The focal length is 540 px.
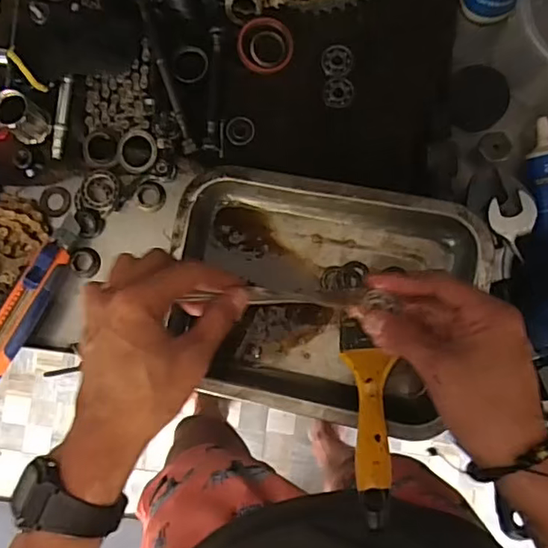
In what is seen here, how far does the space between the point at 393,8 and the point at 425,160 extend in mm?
138

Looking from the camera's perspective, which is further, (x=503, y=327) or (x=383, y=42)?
(x=383, y=42)

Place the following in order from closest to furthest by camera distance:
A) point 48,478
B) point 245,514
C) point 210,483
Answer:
point 48,478
point 245,514
point 210,483

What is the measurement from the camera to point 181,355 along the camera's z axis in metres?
0.339

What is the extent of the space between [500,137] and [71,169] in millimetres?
385

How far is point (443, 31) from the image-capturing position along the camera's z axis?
0.478 metres

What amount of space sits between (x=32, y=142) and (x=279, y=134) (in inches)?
8.89

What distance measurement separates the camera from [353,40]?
489mm

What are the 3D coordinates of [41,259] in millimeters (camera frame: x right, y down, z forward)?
(-203, -13, 474)

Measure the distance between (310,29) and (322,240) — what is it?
0.628 ft

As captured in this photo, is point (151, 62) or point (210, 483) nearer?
point (151, 62)

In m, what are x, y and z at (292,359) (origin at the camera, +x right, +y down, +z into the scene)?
(0.016, 0.076, 0.482)

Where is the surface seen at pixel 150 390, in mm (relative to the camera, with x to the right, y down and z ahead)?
(-74, 70, 326)

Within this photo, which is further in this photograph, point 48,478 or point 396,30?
point 396,30

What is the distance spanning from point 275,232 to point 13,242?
0.797 feet

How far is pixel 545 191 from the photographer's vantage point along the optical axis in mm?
465

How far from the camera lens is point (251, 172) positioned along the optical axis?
456mm

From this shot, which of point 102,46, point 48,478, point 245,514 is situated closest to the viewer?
point 48,478

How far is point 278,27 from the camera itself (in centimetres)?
49.3

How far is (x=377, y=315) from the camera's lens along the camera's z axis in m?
0.379

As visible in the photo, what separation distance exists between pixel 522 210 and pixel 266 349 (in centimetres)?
24.8

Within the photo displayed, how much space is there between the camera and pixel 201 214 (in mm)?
471

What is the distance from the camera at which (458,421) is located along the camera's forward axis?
0.327m
